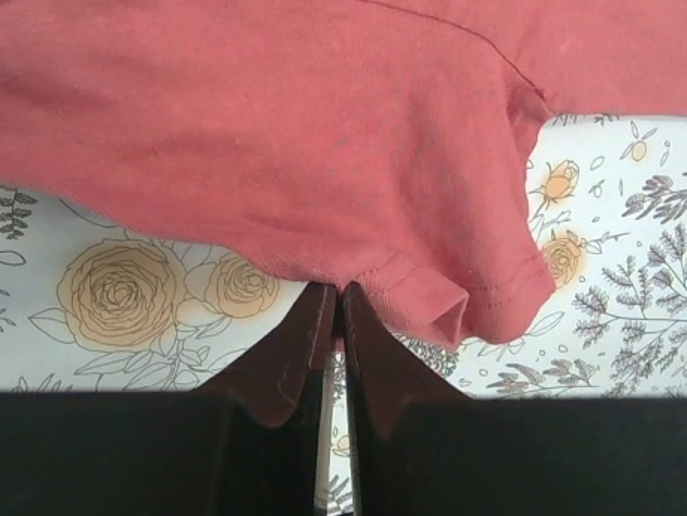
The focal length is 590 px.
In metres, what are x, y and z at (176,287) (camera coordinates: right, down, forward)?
(-0.057, 0.010, 0.199)

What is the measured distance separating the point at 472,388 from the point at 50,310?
18.2 cm

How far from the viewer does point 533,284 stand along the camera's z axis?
0.778ft

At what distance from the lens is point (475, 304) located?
9.03 inches

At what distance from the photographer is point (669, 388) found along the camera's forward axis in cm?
34.2

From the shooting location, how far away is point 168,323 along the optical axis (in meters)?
0.20

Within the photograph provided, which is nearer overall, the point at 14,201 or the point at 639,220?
the point at 14,201

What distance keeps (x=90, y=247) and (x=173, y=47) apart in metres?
0.07

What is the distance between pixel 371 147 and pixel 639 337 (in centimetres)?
20.2

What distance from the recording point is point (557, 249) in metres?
0.27

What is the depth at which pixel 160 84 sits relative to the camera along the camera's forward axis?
0.552 feet

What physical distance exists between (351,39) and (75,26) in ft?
0.27

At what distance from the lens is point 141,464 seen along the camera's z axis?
32mm

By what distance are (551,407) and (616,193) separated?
0.27m

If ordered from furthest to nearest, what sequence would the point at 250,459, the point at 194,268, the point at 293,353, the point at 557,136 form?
1. the point at 557,136
2. the point at 194,268
3. the point at 293,353
4. the point at 250,459

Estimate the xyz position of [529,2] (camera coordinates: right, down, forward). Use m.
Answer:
(0.070, -0.096, 0.214)

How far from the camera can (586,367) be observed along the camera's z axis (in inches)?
11.98

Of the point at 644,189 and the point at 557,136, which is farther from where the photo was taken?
the point at 644,189

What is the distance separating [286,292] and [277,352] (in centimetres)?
12.1

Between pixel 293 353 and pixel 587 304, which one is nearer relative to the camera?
pixel 293 353

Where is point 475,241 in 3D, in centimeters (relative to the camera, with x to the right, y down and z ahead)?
(4.9, -0.6, 21.7)

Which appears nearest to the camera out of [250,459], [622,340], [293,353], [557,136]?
[250,459]

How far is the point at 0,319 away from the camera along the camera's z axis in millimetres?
180
